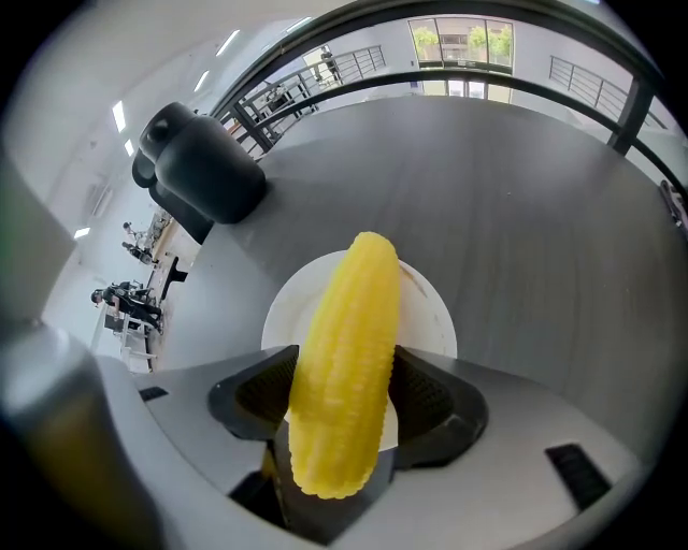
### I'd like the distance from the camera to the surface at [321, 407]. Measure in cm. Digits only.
6.2

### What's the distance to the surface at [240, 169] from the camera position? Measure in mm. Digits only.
203

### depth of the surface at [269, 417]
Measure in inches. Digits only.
2.4

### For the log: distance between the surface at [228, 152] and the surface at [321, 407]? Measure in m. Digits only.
0.314

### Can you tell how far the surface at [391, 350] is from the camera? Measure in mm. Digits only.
82

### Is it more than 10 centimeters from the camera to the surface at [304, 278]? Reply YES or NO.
YES

